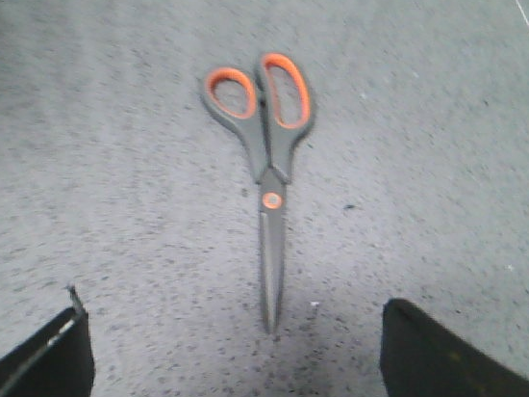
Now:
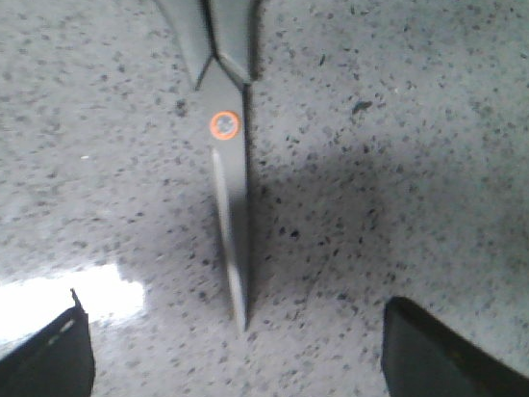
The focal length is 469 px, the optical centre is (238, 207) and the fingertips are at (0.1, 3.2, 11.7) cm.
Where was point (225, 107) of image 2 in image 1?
[273, 191]
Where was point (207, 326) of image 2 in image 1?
[246, 327]
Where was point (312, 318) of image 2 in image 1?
[317, 331]
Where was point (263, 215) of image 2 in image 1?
[288, 259]
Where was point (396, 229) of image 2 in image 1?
[371, 280]
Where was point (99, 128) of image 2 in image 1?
[194, 195]
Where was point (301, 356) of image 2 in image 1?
[309, 357]
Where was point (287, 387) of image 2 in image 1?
[299, 380]
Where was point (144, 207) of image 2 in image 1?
[215, 244]
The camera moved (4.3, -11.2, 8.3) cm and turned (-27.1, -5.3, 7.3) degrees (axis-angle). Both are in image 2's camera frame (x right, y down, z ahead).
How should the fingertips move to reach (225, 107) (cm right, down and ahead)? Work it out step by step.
Match in image 1: (273, 191)
Lens distortion: small
With the camera's turn undone = (273, 191) rotated by (27.1, 5.3, -7.3) degrees = (308, -63)
Disparity in y = -63 − 107 = -170 px
Pixels from centre = -63 − 207 = -270 px
Depth = (focal length × move down − pixels from centre × move ahead) / disparity = (469 × (-11.2) − (-270) × 8.3) / (-170) = (-5252.8 − (-2241)) / (-170) = -3011.8 / (-170) = 17.7 cm
Right of the camera = (x − centre x) × depth / focal length = (225 − 238) × 17.7 / 469 = -0.5 cm
Down from the camera = (y − centre y) × depth / focal length = (107 − 207) × 17.7 / 469 = -3.8 cm
Offset = (right, down, depth) − fingertips = (-0.5, -3.8, 17.7) − (0.1, 3.2, 11.7) = (-0.6, -7.0, 6.0) cm
Would closing now pinch that exact spot? no
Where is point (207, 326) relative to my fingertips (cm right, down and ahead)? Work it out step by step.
Match in image 1: (246, 327)
Lens distortion: small
With the camera's turn undone = (246, 327) rotated by (27.1, 5.3, -7.3) degrees = (291, 97)
Disparity in y = 97 − 326 = -229 px
Pixels from centre = 97 − 207 = -110 px
Depth = (focal length × move down − pixels from centre × move ahead) / disparity = (469 × (-11.2) − (-110) × 8.3) / (-229) = (-5252.8 − (-913)) / (-229) = -4339.8 / (-229) = 19.0 cm
Right of the camera = (x − centre x) × depth / focal length = (207 − 238) × 19.0 / 469 = -1.3 cm
Down from the camera = (y − centre y) × depth / focal length = (326 − 207) × 19.0 / 469 = 4.8 cm
Offset = (right, down, depth) − fingertips = (-1.3, 4.8, 19.0) − (0.1, 3.2, 11.7) = (-1.4, 1.6, 7.3) cm
Would closing now pinch that exact spot? no
